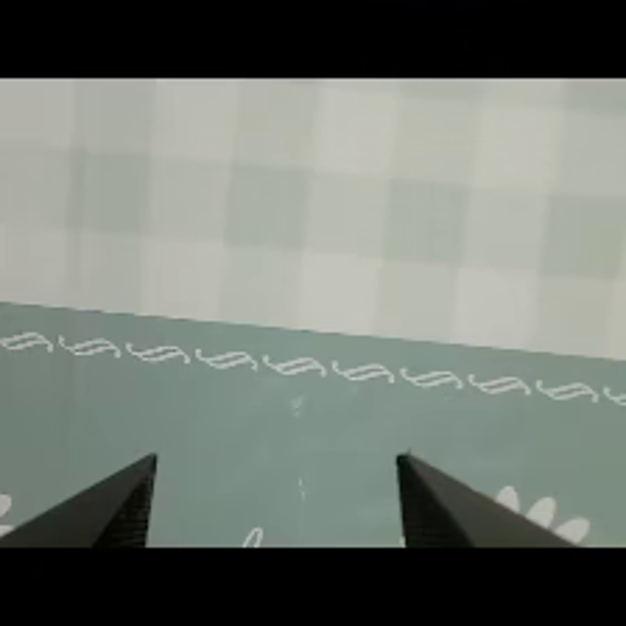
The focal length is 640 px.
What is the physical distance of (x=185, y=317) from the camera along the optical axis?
328mm

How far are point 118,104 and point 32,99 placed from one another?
4.3 cm

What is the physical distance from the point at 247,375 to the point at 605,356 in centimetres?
18.2

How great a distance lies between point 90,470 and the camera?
1.110ft

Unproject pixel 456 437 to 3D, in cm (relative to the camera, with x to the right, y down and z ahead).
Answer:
(9.6, 4.6, 33.2)

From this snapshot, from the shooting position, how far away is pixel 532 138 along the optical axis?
1.032 ft

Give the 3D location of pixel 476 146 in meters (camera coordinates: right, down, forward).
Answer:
(0.101, -0.099, 0.315)

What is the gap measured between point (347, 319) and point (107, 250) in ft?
0.42

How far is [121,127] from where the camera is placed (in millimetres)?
317

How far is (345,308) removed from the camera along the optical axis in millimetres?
326

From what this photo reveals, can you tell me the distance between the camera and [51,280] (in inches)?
12.87

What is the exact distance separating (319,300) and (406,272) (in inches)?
1.80

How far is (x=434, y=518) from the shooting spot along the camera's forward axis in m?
0.16

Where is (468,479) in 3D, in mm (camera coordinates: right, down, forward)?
(102, 68, 334)

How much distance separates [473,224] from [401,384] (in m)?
0.09

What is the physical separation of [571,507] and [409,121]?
0.703 ft

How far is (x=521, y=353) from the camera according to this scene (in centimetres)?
32.7

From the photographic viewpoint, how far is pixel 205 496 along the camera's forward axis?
13.33 inches
